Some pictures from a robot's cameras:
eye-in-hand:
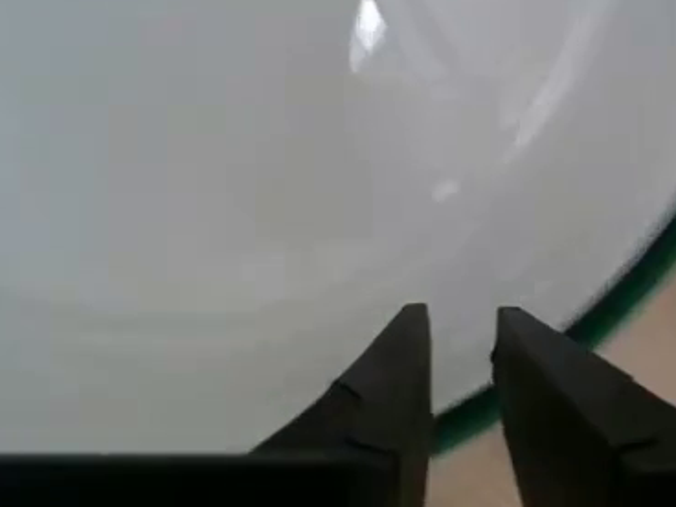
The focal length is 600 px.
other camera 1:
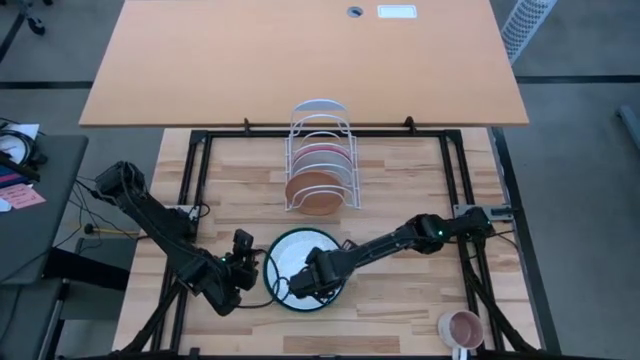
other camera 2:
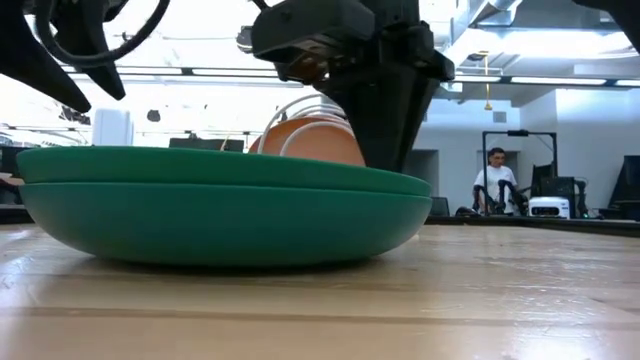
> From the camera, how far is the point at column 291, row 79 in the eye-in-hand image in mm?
133 millimeters
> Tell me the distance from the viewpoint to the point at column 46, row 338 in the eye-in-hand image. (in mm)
149 millimeters
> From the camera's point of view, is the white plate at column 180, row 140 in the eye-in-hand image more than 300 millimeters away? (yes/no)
No
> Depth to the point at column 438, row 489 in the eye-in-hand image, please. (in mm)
180 millimeters
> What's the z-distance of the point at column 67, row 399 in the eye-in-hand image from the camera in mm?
156 millimeters
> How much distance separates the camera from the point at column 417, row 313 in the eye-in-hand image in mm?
99 millimeters
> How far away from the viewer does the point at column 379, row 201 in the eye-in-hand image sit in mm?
145 millimeters
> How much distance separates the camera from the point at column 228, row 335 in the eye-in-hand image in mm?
154 millimeters
